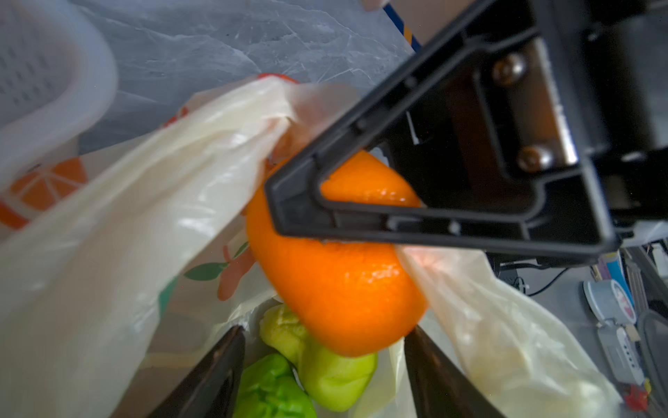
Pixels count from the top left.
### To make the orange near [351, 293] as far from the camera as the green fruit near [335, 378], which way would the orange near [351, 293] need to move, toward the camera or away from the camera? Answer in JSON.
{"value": "away from the camera"}

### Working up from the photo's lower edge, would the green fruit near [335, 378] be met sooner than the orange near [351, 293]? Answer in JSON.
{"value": "yes"}

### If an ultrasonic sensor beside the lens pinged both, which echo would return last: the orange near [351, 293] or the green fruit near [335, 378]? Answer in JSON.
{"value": "the green fruit"}

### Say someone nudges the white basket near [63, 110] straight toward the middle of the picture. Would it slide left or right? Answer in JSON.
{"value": "right"}

